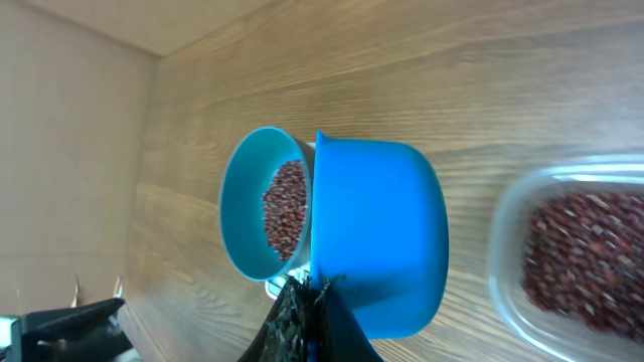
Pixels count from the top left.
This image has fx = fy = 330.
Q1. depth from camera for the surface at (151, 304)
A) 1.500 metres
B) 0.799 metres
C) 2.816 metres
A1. B

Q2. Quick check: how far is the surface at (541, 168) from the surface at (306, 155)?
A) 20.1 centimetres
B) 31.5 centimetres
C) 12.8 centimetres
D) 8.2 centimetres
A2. A

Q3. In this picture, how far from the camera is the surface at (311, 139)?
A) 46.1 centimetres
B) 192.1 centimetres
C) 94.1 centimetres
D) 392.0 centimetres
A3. A

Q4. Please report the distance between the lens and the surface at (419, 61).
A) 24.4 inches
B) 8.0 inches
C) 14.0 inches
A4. C

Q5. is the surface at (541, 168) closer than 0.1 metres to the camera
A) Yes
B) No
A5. B

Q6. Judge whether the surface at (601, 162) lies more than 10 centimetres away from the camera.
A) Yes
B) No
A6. A

